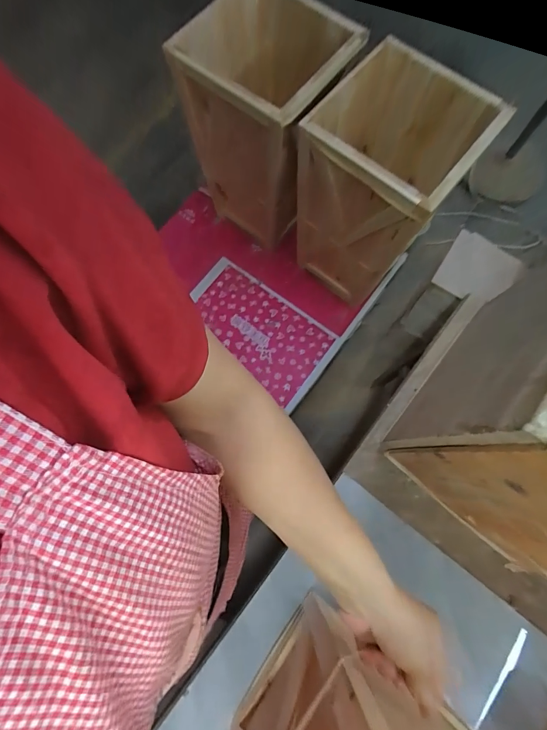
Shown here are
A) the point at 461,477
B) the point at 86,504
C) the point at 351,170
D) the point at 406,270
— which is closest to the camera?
the point at 86,504

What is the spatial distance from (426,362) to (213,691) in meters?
0.628

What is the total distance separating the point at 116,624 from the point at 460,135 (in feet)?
2.879

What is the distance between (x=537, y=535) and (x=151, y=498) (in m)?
0.478

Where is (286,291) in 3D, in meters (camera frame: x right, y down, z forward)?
(0.040, -0.222, 1.087)

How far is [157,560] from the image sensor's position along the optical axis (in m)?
0.163

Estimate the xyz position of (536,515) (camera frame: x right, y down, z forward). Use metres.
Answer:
(0.287, 0.164, 0.392)

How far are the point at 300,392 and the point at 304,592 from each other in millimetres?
466

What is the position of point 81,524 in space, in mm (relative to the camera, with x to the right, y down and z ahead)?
(-73, 61, 137)

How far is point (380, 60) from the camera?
1.952 ft

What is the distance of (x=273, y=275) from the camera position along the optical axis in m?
1.083

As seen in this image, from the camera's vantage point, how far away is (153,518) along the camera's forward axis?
0.160 metres

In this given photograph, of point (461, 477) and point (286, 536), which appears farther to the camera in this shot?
point (461, 477)

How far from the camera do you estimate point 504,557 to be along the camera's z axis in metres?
0.595

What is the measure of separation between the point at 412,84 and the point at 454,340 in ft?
1.531

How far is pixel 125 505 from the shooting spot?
14.8cm

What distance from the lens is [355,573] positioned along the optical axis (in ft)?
1.003

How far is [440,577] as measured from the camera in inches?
23.77

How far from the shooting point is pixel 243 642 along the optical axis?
557mm

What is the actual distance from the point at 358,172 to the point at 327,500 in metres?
0.503

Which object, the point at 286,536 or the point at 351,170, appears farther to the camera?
the point at 351,170

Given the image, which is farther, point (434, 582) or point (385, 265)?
point (385, 265)

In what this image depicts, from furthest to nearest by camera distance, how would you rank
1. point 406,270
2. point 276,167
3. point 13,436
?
point 406,270
point 276,167
point 13,436
